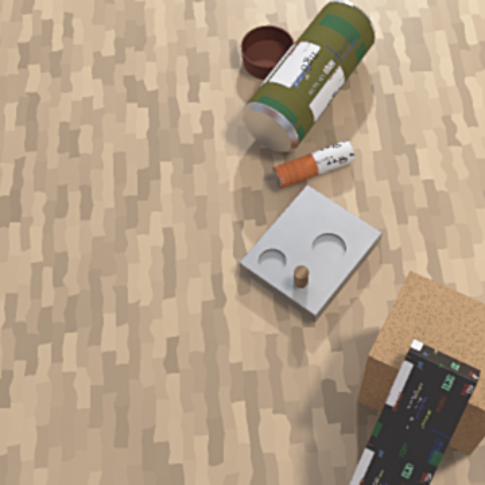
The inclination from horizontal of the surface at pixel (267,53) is 0°.
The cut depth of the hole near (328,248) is 0.3cm.
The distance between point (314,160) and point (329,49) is 9.2cm.
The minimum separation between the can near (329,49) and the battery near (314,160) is 0.7cm.
